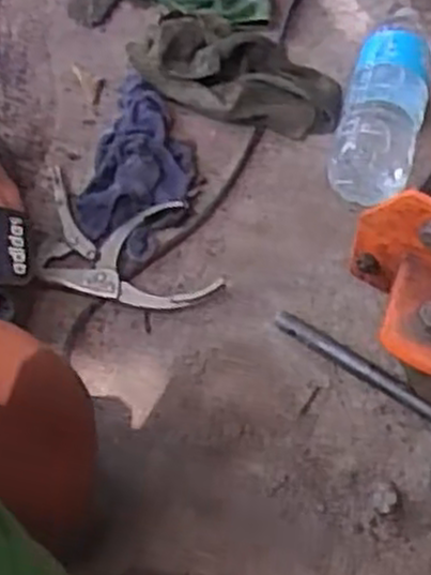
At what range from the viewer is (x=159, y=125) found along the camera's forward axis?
2.919 feet

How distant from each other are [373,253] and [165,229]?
209 millimetres

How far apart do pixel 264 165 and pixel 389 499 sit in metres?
0.37

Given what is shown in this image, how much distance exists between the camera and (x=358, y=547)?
665 mm

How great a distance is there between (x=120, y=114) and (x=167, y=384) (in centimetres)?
31.4

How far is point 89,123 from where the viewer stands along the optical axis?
0.91 metres

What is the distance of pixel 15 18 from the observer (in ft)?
3.34

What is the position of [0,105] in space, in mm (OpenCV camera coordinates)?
(-229, -195, 926)

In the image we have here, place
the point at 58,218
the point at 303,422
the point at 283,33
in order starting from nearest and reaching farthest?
the point at 303,422 < the point at 58,218 < the point at 283,33

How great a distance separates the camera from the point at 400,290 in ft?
2.23

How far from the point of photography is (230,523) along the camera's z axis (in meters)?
0.68

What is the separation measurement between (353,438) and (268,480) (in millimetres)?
78

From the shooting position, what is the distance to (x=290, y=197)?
2.770 ft

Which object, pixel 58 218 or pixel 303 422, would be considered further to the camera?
pixel 58 218

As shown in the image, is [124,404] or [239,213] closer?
[124,404]

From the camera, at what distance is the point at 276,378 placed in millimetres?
741

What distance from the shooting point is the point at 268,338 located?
0.76m

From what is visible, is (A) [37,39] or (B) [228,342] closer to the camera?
(B) [228,342]

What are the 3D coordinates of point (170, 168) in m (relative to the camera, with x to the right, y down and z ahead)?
(-0.044, -0.118, 0.848)

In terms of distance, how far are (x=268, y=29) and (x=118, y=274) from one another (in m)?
0.38

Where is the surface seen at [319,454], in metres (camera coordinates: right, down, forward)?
(0.085, 0.135, 0.700)

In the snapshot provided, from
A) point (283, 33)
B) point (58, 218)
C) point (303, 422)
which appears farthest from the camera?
point (283, 33)

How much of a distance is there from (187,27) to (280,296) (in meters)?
0.33
